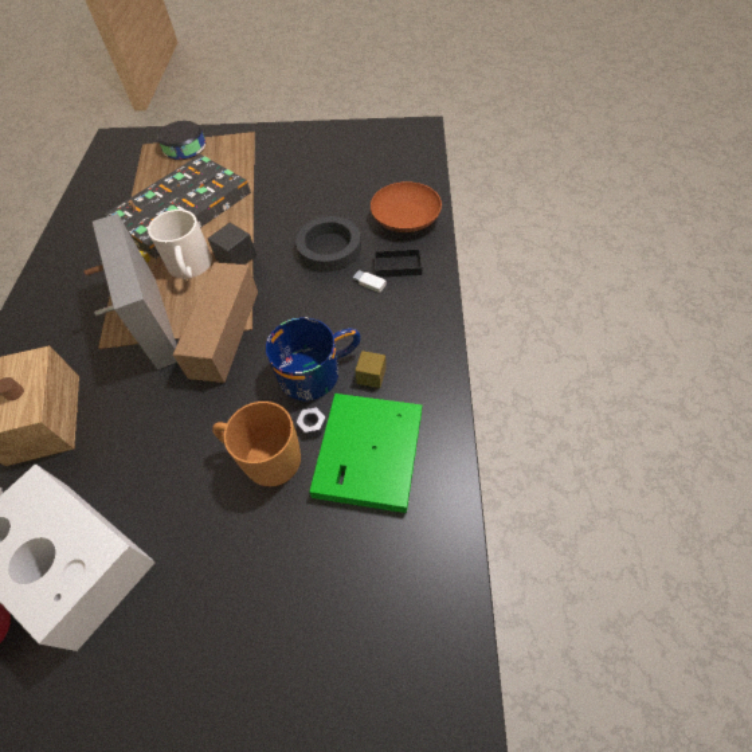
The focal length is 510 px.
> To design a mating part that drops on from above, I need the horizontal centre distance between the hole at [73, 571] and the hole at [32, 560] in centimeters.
5
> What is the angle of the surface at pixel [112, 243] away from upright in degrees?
90
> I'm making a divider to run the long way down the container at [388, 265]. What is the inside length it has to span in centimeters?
7
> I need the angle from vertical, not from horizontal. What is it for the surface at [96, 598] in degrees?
0
